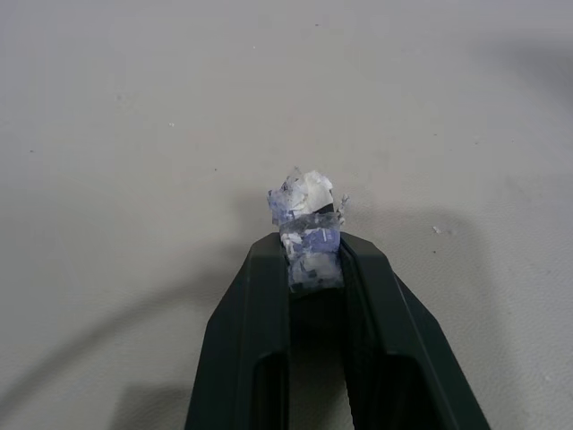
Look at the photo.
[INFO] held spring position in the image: Not in view.
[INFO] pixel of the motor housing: Not in the image.
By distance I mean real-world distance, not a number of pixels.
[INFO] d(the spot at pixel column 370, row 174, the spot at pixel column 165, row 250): 7cm.
